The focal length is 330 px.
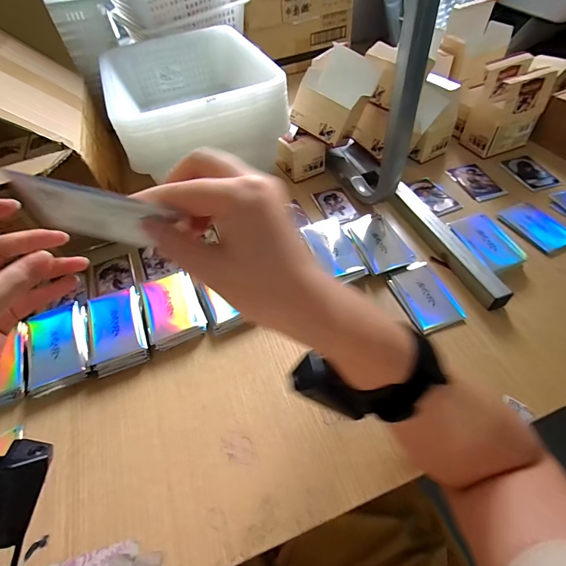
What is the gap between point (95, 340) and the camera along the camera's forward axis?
421 mm

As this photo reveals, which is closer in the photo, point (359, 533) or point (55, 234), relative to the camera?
point (55, 234)

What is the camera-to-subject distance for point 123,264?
0.523 meters

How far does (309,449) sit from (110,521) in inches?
8.03

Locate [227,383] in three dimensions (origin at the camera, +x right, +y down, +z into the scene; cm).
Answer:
(-6.5, 11.8, 39.0)

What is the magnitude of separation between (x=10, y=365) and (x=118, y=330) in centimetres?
13.9

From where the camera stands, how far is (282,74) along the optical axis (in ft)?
1.679

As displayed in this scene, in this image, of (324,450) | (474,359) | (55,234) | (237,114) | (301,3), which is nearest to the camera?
(55,234)

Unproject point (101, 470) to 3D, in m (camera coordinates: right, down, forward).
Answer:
(-0.192, 0.198, 0.352)

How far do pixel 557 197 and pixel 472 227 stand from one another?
181 millimetres

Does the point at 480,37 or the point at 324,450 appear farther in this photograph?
the point at 480,37

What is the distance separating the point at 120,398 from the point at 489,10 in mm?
914

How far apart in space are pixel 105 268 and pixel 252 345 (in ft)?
0.912

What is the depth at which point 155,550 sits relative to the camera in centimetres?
30.4

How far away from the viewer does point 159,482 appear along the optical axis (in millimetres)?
337

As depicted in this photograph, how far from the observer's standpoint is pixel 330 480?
1.062 feet

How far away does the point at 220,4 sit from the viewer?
28.58 inches

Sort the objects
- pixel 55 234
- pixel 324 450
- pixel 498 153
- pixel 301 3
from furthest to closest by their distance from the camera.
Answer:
pixel 301 3 > pixel 498 153 > pixel 324 450 > pixel 55 234

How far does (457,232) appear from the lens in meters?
0.482

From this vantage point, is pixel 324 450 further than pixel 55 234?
Yes

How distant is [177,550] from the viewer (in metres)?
0.301

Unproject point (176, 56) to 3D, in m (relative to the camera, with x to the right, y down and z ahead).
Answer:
(-0.221, -0.471, 0.693)

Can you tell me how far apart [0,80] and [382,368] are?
59.1 centimetres
